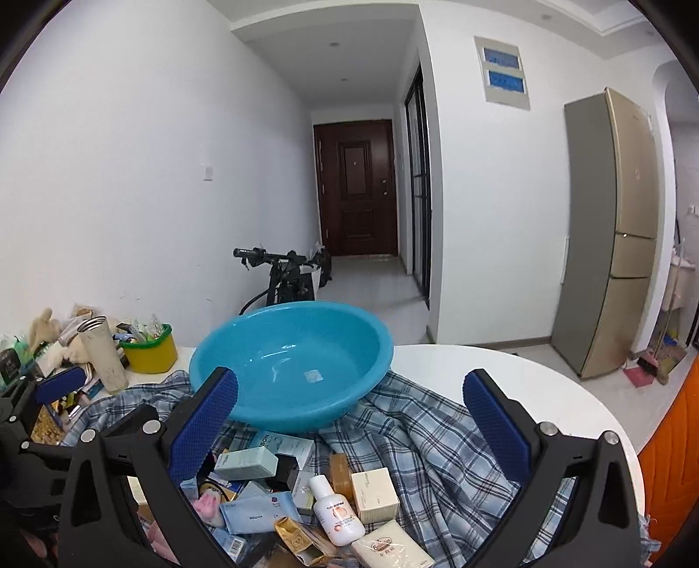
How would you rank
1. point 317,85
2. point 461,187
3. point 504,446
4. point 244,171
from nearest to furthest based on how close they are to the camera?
point 504,446
point 461,187
point 244,171
point 317,85

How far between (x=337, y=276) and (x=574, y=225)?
2750 millimetres

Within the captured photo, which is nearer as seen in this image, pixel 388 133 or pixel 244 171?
pixel 244 171

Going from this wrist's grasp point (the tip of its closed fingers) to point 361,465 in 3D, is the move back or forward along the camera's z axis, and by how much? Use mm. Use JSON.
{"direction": "forward", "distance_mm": 166}

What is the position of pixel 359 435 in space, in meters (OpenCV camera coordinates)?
(0.017, 0.205, 0.344)

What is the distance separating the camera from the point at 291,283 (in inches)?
67.29

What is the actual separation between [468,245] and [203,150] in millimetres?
1578

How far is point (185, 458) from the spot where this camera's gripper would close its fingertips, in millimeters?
88

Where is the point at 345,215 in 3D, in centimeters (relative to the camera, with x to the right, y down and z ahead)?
(-3.7, -119.1, 407.3)

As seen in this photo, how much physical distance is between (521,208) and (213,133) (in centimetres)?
185.0

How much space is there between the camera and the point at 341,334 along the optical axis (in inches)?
21.21

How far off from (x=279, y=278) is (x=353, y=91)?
3048mm

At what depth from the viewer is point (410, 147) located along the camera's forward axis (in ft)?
9.064

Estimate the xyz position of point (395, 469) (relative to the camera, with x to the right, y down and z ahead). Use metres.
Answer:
(0.057, 0.213, 0.268)

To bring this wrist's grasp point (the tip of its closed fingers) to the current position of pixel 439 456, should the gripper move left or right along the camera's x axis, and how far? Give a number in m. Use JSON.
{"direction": "right", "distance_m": 0.112}

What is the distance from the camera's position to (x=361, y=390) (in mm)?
321

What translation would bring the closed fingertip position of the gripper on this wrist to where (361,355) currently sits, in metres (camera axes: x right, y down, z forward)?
(0.024, 0.080, 0.357)

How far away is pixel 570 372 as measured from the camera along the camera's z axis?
50.28 inches

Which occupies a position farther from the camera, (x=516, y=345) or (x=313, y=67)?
(x=313, y=67)

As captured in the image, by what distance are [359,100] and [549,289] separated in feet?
11.300

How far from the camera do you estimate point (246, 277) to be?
1718 mm

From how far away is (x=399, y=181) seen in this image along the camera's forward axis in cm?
347.4

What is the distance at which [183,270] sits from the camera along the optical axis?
106.0 centimetres

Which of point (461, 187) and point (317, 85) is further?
point (317, 85)

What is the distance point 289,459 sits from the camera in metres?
0.266

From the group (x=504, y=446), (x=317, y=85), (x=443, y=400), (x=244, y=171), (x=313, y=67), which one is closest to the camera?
(x=504, y=446)

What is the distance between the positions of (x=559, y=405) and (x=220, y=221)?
1.620 m
